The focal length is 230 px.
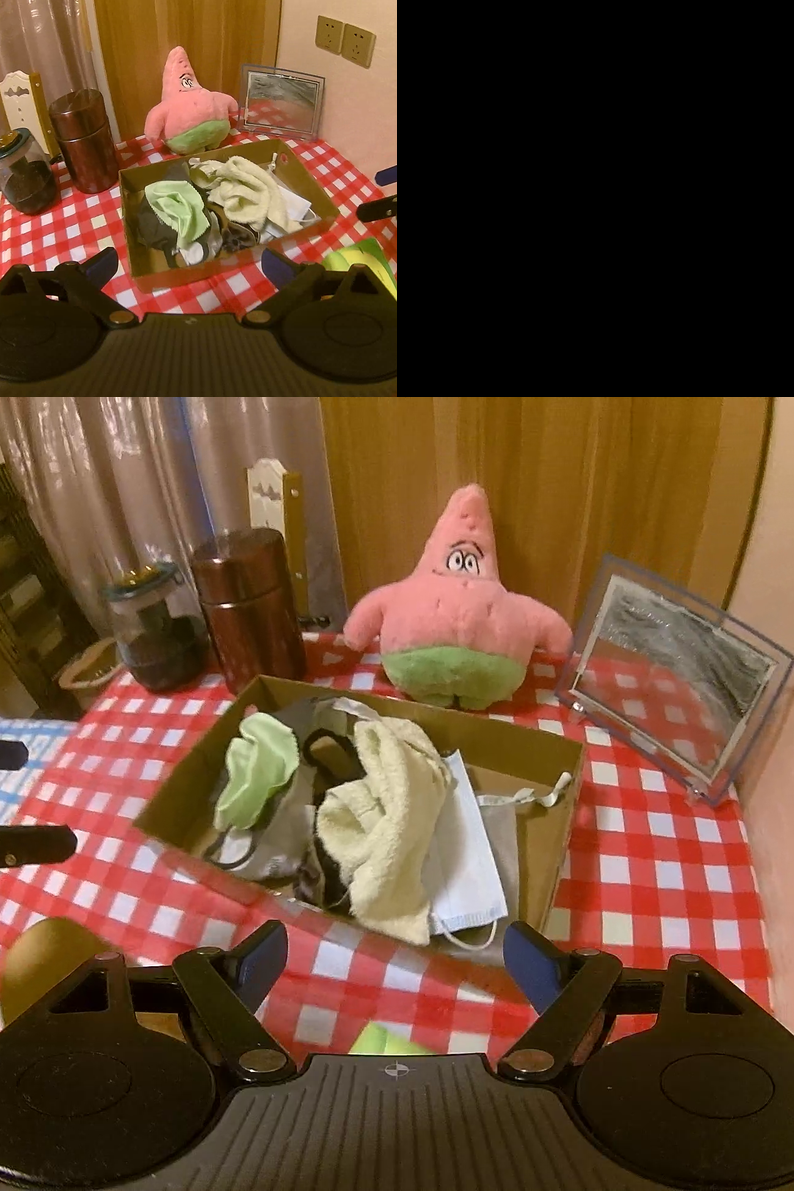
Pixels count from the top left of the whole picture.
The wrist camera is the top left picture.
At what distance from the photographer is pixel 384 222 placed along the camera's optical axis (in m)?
0.383

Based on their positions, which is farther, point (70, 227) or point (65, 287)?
point (70, 227)

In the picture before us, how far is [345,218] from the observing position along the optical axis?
0.398 meters

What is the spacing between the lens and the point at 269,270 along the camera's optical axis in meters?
0.124

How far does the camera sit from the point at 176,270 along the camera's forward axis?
0.281 meters

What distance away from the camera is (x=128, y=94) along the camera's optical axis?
19.43 inches

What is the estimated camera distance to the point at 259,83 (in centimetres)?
50.4

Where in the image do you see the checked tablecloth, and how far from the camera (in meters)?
(71,220), 0.404 meters

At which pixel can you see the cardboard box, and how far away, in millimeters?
(306, 183), 400 millimeters

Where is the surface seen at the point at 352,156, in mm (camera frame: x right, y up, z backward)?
(401, 107, -501)

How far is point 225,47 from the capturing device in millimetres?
510

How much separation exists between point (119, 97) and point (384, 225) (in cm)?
66.4

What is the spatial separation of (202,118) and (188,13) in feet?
0.863

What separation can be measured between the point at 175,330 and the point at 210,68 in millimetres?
611

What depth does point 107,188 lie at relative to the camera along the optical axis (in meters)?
0.459

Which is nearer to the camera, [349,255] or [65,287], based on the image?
[65,287]

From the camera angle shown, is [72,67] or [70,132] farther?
[72,67]

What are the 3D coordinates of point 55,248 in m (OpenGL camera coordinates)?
(-0.257, -0.092, -0.360)

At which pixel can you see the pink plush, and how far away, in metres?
(193, 107), 0.439 metres

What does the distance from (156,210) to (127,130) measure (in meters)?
0.307
